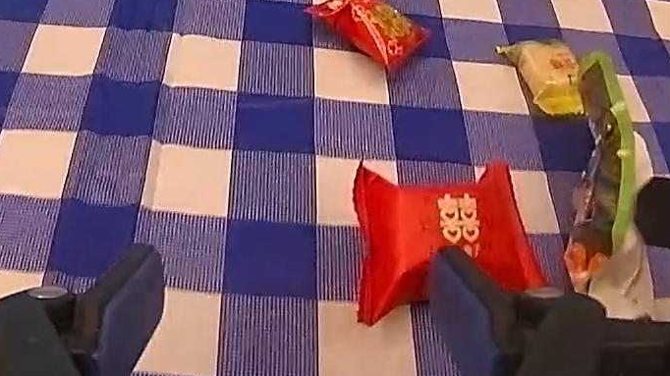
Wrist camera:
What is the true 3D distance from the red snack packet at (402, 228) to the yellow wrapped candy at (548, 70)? Around 4.6 in.
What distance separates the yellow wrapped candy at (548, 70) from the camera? Around 11.1 in.
